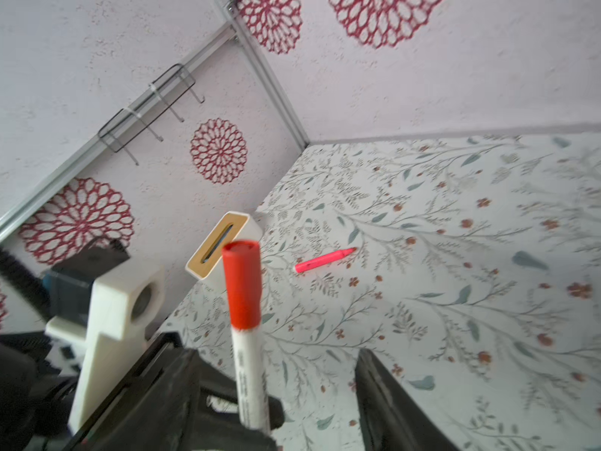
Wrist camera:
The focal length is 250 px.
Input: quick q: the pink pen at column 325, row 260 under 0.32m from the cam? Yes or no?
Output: no
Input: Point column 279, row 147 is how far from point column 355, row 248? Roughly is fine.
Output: ~50cm
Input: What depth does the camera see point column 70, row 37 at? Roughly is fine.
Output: ~45cm
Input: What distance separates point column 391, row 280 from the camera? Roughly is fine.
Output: ~38cm
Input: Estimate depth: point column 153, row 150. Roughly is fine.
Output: ~59cm
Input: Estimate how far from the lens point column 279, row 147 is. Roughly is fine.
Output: ~82cm
